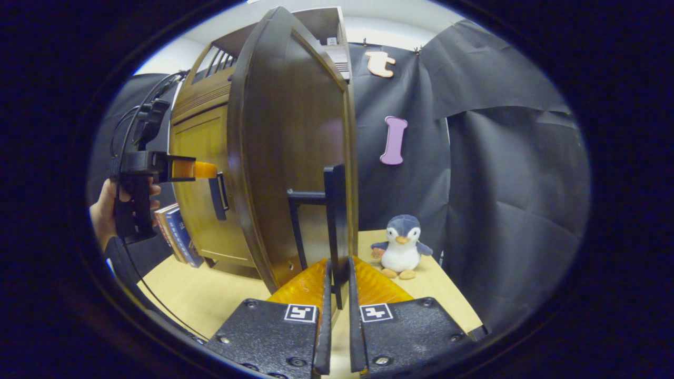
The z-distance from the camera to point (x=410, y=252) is 0.431m.
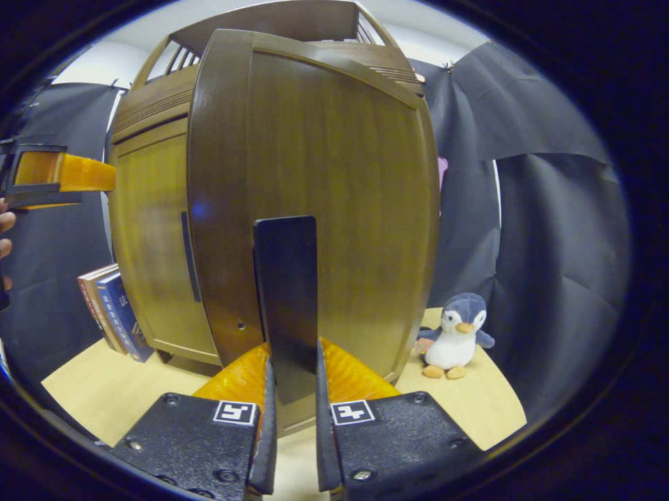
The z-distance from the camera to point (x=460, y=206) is 0.768m.
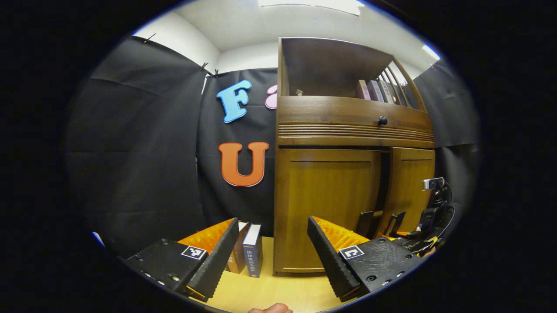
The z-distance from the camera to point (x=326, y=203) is 0.305m.
